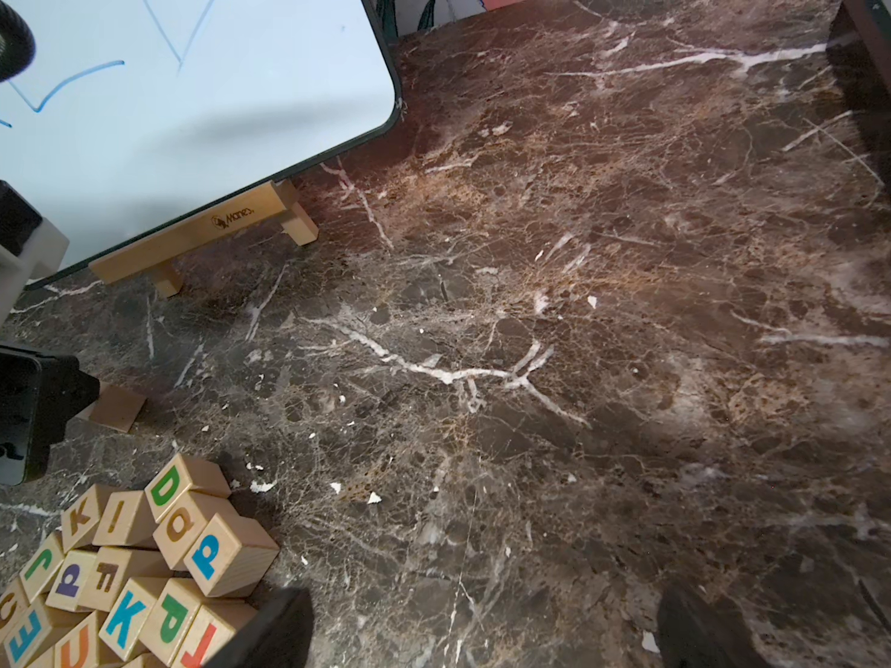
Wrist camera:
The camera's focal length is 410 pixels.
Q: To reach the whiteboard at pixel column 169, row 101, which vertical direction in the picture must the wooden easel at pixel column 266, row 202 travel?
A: Up.
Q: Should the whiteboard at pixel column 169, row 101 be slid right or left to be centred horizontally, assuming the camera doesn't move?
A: Right.
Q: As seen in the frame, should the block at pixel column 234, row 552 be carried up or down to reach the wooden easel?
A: Up.
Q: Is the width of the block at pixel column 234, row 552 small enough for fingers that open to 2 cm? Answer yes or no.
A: No.
